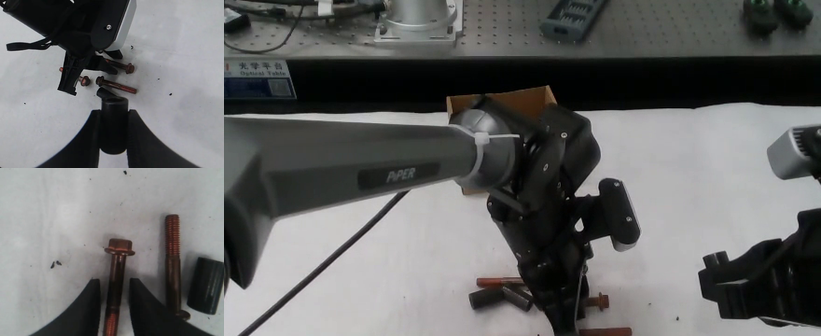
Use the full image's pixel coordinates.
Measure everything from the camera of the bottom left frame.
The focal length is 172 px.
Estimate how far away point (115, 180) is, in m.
0.12
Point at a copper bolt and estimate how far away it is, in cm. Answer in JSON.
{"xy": [117, 283], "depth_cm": 11.3}
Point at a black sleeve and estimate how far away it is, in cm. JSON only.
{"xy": [206, 285], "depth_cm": 11.1}
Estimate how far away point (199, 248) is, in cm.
12.5
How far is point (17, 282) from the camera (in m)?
0.12
